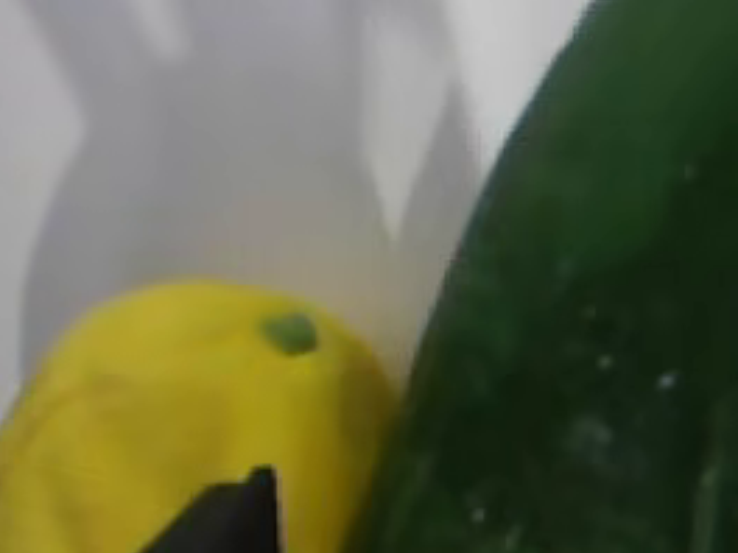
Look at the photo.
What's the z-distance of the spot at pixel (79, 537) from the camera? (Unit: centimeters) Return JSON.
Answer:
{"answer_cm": 14.4}
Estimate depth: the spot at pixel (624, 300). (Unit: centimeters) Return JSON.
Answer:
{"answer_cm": 11.1}
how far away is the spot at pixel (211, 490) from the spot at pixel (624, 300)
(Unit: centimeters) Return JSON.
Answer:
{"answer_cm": 3.8}
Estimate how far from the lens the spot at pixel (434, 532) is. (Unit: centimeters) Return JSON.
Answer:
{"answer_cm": 12.1}
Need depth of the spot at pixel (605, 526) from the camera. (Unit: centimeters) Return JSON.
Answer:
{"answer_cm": 11.4}
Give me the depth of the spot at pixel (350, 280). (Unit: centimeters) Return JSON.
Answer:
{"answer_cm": 16.3}
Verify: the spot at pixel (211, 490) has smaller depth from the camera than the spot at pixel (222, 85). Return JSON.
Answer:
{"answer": true}
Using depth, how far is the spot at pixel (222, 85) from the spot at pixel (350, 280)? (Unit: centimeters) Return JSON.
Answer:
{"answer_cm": 2.8}
